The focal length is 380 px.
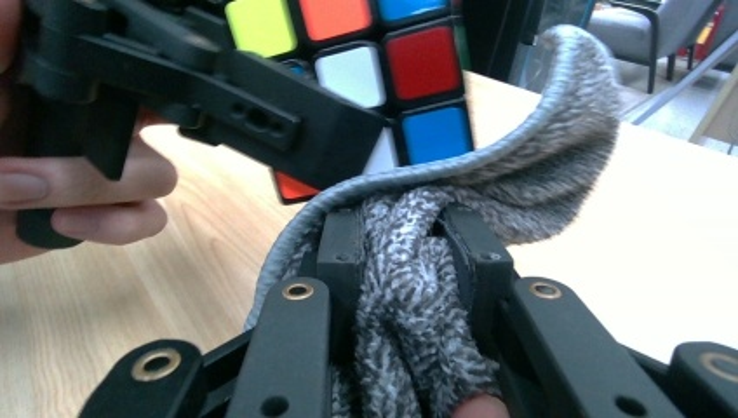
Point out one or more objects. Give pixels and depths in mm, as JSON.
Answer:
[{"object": "cube", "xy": [383, 70], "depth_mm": 92}, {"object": "cloth", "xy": [418, 288], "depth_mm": 73}]

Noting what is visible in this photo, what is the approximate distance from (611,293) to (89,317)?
294 millimetres

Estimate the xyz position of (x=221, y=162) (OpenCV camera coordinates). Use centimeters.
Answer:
(-12.6, -3.9, 32.5)

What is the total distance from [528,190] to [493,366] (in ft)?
0.140

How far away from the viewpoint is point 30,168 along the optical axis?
0.387 ft

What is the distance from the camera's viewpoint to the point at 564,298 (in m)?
0.068

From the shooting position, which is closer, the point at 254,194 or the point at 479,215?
the point at 479,215

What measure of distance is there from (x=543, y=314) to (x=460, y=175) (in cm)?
3.6

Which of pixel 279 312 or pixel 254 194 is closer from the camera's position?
pixel 279 312

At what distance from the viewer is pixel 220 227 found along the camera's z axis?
0.842 feet

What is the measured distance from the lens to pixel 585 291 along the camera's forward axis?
0.228m

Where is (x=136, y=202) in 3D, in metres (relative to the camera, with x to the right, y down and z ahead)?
(-0.094, -0.002, 0.153)

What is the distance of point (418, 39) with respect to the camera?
0.089 m

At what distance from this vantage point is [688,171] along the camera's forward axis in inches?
14.29

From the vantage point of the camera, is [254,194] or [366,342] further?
[254,194]

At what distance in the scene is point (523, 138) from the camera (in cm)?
8.3

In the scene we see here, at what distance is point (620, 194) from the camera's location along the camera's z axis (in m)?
0.321

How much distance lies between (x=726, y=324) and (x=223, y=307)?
0.282 meters
